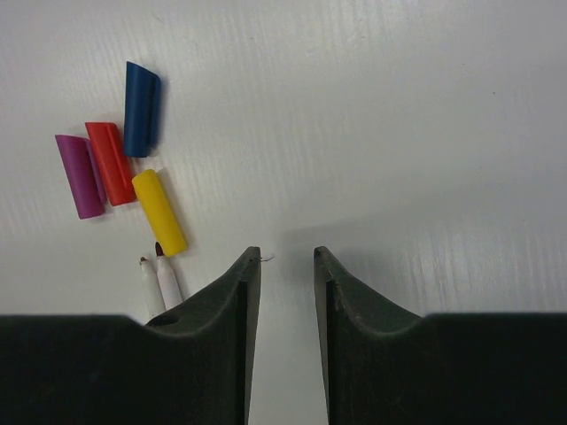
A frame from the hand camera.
1. If the gripper must move toward the red cap @ 104,141, should it shift right or left in the camera image?
Options: left | right
left
2. If I flick the magenta cap @ 81,168 sideways toward whichever left-or-right border of the image is closest, does it go right or left?
Options: right | left
left
3. If the magenta cap @ 81,168 were nudged away from the picture's centre line, which way would it travel, left or right?
Options: right | left
left
